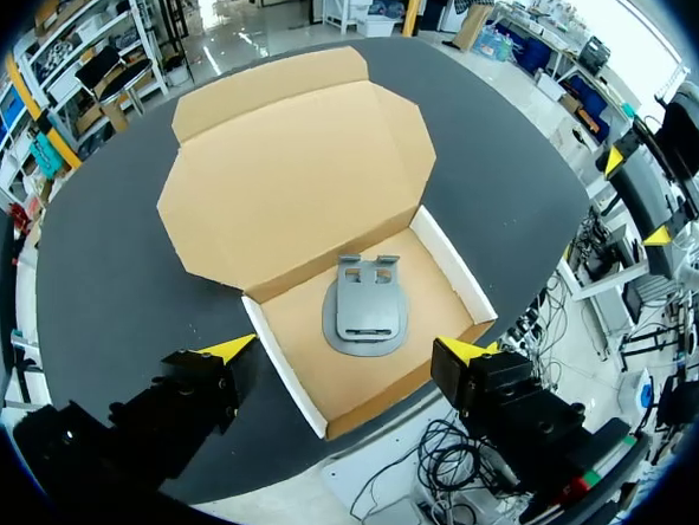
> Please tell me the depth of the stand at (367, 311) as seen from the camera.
Looks like 0.223 metres.
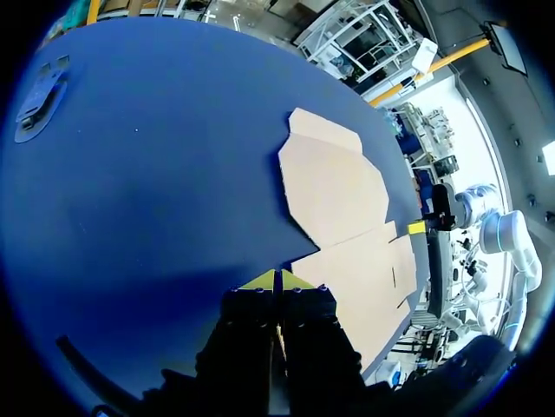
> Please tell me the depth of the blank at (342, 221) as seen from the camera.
Looks like 0.216 metres.
